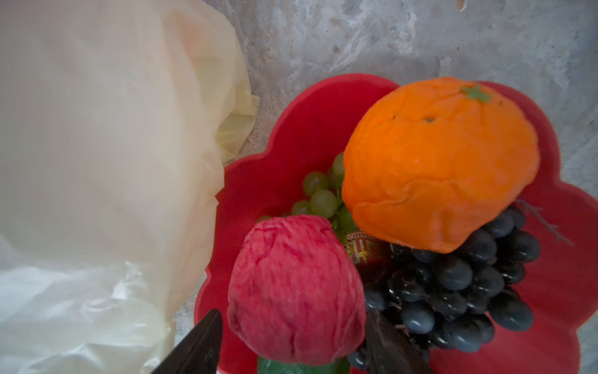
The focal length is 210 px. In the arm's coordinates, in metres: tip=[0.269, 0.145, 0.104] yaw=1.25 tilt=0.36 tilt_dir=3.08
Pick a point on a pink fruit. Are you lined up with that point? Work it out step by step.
Pink fruit: pixel (297, 291)
Where the gripper would land: (291, 316)
Error right in the picture ~ 0.003 m
Error up in the picture ~ 0.015 m
Picture right, in the arm's axes = (cos(yaw), sin(yaw)) = (cos(1.25), sin(1.25)) = (0.315, 0.949)
Picture up, in the arm's axes = (-sin(yaw), cos(yaw)) = (-0.949, 0.315)
Move = error right * picture right + error up * picture up = 0.003 * (0.315, 0.949) + 0.015 * (-0.949, 0.315) = (-0.013, 0.008) m
Target = tip + move = (0.269, 0.145) + (-0.013, 0.008) = (0.256, 0.153) m
Length of the move = sqrt((-0.013)**2 + 0.008**2) = 0.015 m
Lined up (within 0.02 m)? 0.015 < 0.02, so yes
